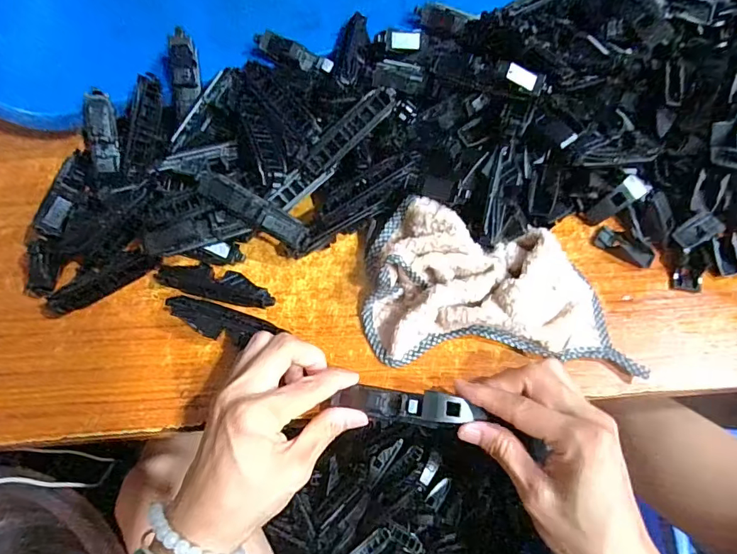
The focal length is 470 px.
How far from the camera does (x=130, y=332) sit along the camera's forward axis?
0.319 meters

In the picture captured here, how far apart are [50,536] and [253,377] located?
456 mm

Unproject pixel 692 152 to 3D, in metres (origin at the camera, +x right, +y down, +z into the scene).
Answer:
(0.235, -0.090, 0.338)

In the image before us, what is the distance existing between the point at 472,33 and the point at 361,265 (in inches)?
7.40

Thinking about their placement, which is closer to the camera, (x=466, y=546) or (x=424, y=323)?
(x=424, y=323)

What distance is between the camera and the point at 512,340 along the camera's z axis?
0.314 metres

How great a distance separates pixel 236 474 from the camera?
0.241 metres

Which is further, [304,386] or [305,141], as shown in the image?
[305,141]

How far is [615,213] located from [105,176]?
368mm

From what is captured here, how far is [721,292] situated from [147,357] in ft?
1.317

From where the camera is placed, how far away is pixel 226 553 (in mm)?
247

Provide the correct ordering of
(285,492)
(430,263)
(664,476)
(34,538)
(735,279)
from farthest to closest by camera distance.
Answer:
1. (34,538)
2. (664,476)
3. (735,279)
4. (430,263)
5. (285,492)

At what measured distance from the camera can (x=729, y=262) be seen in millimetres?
332

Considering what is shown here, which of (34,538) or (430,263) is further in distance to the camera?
(34,538)

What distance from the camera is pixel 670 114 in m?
0.338

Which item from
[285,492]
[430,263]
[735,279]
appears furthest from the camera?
[735,279]

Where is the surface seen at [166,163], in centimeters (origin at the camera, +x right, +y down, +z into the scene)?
(-13.6, -7.6, 31.5)

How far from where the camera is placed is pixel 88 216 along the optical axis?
330 millimetres

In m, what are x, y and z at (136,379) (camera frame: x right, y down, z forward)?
(-0.152, 0.068, 0.307)

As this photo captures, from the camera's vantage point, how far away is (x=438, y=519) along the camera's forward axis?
56.3 centimetres

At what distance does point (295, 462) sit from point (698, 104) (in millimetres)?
369

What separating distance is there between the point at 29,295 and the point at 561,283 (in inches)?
14.48

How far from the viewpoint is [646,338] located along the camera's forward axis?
0.319 metres
